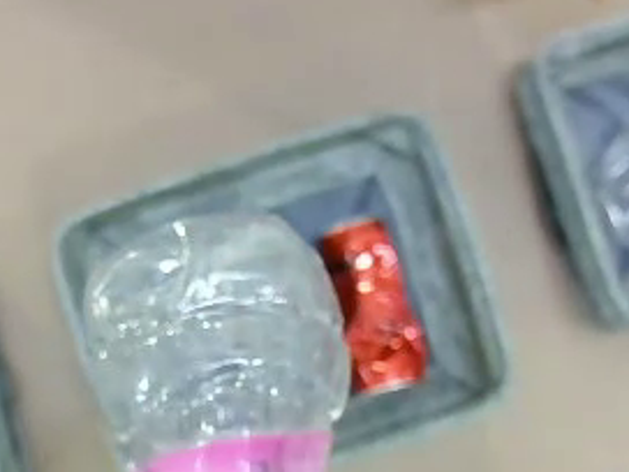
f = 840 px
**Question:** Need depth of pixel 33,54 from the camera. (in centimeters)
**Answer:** 66.8 cm.

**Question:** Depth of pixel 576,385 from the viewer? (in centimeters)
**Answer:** Pixel 576,385 sits about 66.1 cm away.

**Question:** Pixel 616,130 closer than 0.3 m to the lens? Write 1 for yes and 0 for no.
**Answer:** 0

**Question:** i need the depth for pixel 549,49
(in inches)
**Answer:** About 24.2 in.

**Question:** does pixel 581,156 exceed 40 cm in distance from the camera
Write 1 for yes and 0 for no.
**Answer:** 1

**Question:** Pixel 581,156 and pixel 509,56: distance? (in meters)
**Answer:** Somewhere around 0.099 m.

